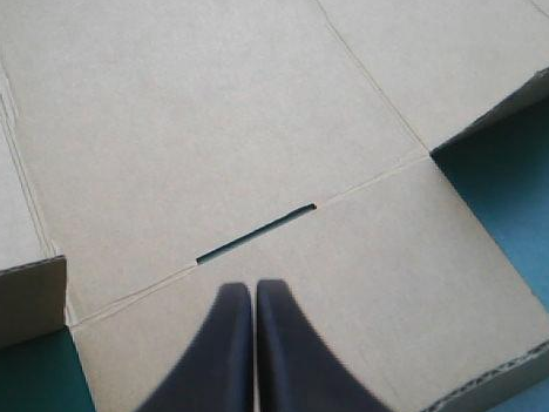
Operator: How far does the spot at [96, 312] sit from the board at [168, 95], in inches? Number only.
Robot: 4.1
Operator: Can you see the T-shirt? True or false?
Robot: False
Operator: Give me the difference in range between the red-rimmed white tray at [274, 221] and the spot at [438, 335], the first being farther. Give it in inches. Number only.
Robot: Red-rimmed white tray not visible
